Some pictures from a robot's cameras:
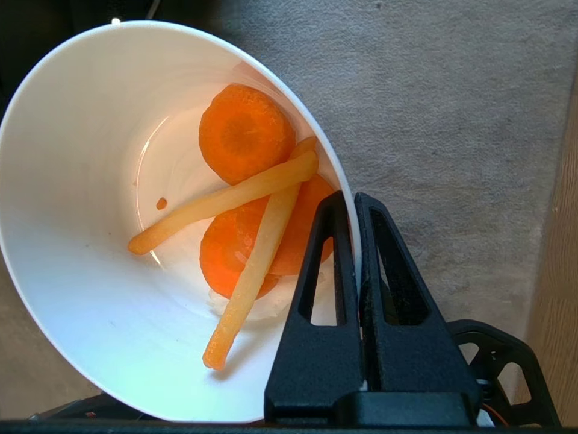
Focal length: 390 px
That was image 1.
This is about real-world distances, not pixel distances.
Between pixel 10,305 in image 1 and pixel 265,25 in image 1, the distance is 100.3 cm.
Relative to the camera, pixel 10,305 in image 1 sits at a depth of 110.0 cm.
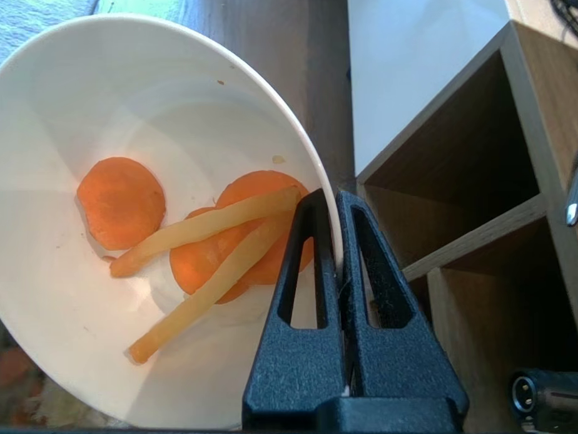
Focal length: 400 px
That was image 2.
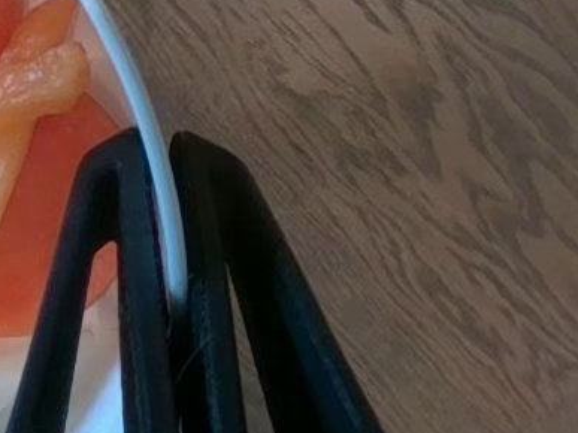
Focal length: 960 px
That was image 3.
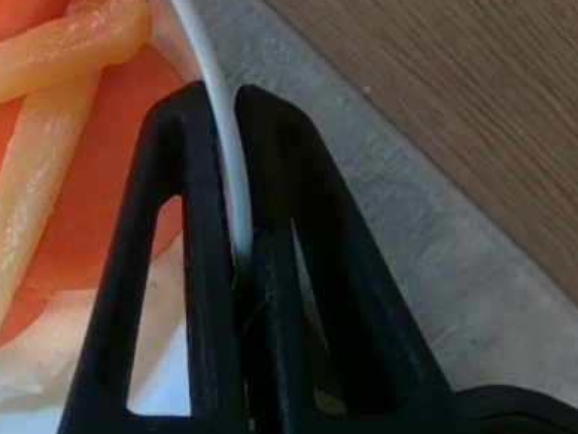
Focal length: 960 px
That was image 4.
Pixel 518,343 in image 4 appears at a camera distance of 86.6 cm.
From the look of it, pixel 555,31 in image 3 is 72.9 cm from the camera.
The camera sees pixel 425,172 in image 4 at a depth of 80.6 cm.
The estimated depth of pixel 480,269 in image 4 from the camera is 84.1 cm.
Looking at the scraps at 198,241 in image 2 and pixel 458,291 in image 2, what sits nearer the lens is the scraps at 198,241 in image 2.
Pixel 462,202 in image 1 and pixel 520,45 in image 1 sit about 28.9 cm from each other.
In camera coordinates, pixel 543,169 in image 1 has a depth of 67.0 cm.
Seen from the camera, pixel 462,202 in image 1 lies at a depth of 72.5 cm.
